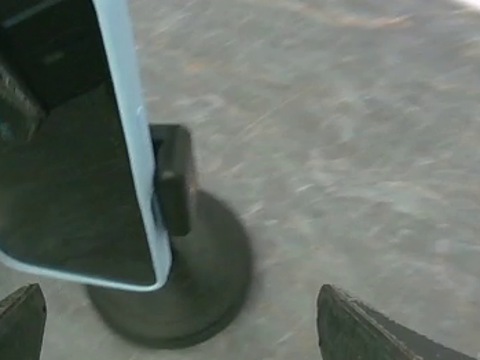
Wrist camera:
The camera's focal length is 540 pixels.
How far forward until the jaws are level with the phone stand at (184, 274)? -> 0.12 m.
